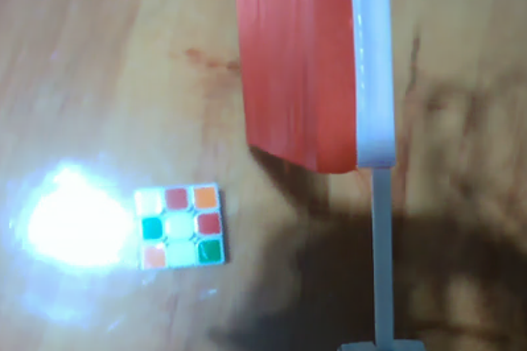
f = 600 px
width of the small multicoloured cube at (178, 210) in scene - 5 centimetres.
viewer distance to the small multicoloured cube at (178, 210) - 39 centimetres.
